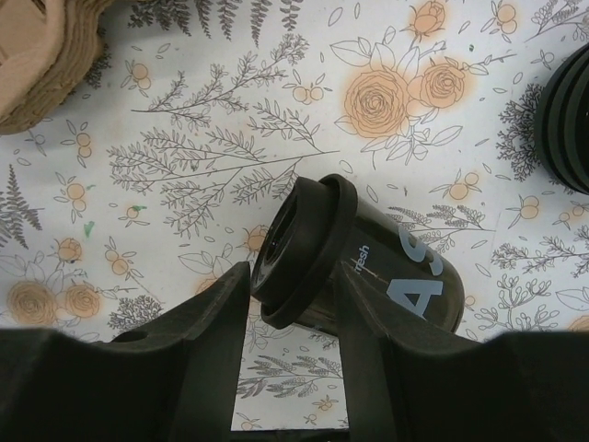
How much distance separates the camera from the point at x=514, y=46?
I'd estimate 21.5 centimetres.
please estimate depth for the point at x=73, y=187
I'd estimate 25.2 centimetres.
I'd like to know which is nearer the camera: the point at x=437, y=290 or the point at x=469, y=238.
The point at x=437, y=290 is in front.
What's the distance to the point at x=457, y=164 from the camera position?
Looks like 23.0 centimetres.
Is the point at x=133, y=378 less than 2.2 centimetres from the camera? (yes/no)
no
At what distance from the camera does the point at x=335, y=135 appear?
That's 23.2 centimetres.
